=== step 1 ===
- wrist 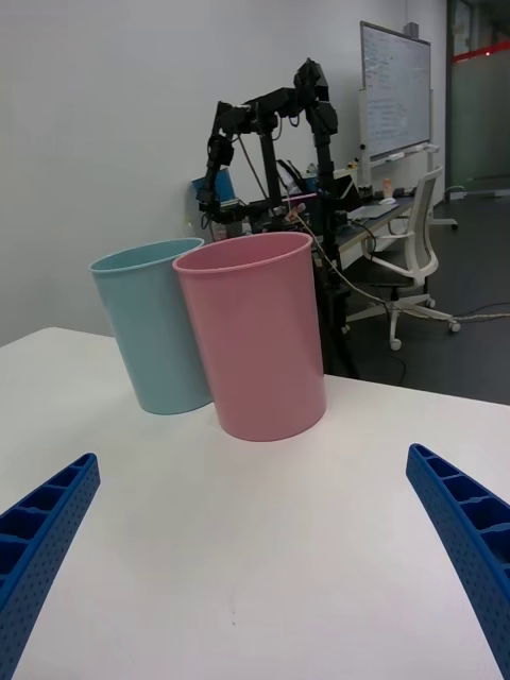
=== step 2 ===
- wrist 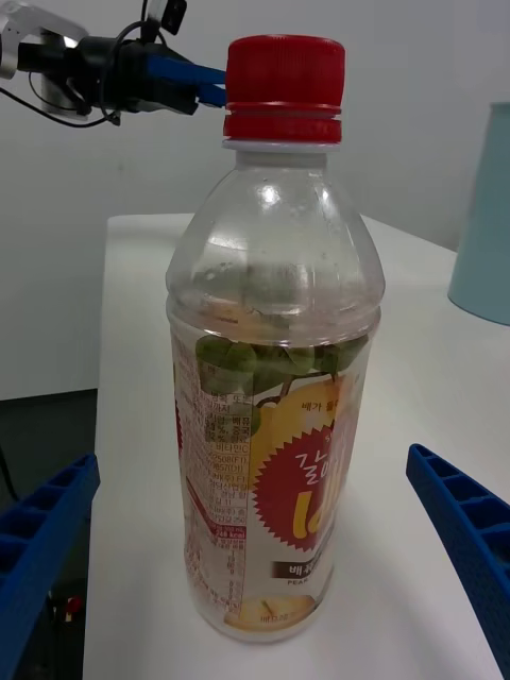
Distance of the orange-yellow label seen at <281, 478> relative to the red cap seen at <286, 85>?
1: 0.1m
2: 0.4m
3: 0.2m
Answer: 1
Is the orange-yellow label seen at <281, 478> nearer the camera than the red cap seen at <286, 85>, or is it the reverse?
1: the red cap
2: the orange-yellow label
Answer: 1
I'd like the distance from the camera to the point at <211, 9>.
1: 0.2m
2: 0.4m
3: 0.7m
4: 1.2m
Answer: 4
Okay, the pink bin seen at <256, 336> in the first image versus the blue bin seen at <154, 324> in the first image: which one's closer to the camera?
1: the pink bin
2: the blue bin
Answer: 1
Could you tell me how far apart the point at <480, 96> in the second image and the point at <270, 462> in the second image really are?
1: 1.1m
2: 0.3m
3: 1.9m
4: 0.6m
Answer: 3
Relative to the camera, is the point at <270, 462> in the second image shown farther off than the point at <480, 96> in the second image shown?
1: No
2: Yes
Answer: 1
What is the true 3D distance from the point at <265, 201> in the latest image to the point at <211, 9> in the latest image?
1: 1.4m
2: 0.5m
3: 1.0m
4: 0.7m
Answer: 1
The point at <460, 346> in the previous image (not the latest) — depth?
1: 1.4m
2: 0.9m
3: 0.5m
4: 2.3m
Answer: 4
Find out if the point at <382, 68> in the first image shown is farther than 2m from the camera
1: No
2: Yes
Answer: 2
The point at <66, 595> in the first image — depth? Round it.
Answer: 0.4m
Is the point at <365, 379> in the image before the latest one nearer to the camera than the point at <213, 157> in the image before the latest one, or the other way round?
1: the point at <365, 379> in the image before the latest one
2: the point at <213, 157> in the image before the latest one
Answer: 2
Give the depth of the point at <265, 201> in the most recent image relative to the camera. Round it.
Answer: 0.1m
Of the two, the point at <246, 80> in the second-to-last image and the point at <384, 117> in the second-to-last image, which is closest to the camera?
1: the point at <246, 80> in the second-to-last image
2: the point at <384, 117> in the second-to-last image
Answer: 1
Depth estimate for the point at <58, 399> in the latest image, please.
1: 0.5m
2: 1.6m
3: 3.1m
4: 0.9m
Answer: 2
